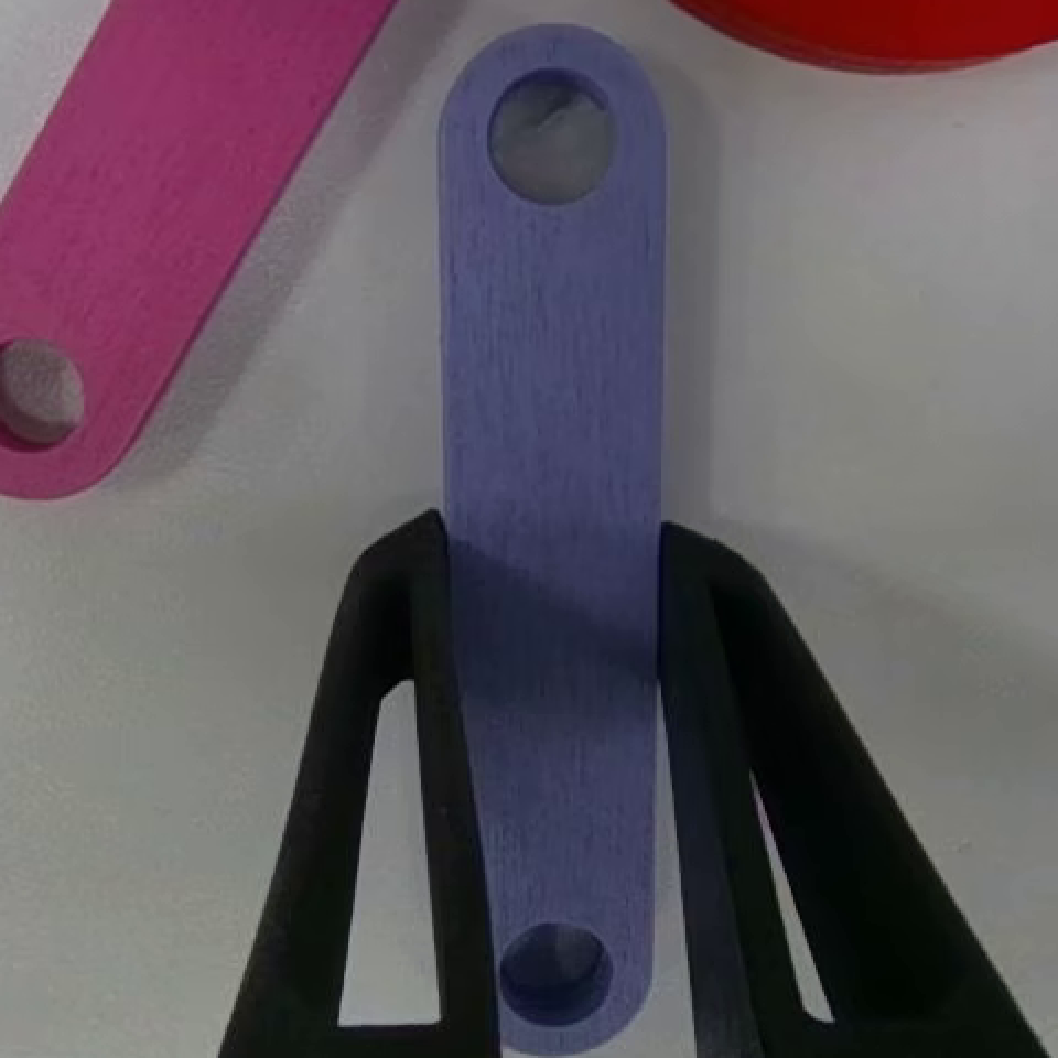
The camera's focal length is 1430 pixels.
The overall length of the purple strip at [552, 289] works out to three inches.
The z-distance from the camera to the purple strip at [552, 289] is four inches.
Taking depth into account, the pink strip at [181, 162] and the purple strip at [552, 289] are one inch apart.
